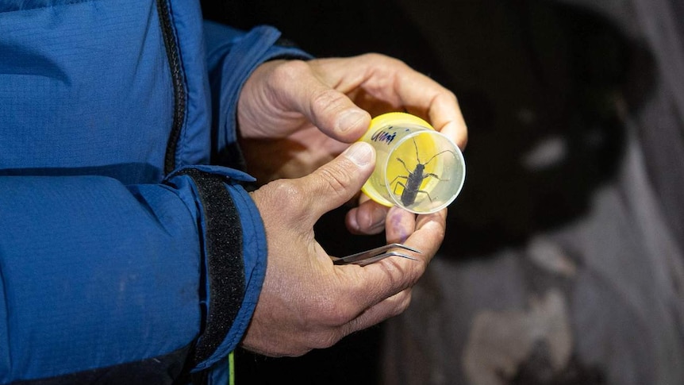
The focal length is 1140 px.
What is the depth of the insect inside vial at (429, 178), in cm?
58.9
